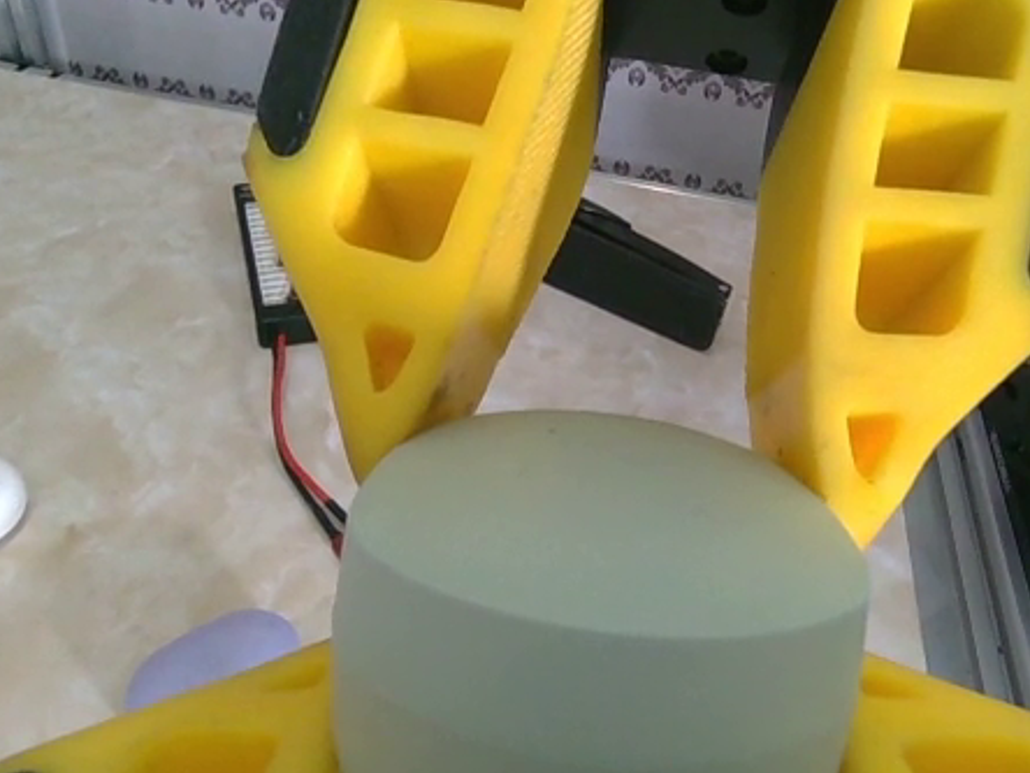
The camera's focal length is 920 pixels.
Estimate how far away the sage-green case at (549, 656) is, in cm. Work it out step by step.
Physical span ≈ 3.7 cm
Edges: (332, 656), (861, 656)
Span in pixels = 861 − 332 = 529 px
Depth = focal length × physical span / span in pixels = 920 × 3.7 / 529 = 6.4 cm
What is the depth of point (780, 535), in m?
0.069
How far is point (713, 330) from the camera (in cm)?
51.7
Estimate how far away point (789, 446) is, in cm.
8.9
